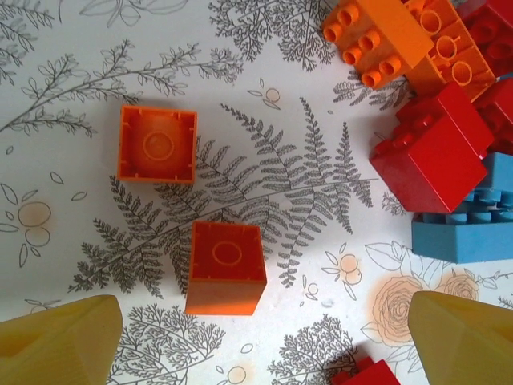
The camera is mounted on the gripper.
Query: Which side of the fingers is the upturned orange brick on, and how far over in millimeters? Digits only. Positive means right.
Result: -15
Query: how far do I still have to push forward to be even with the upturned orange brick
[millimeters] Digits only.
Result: 35
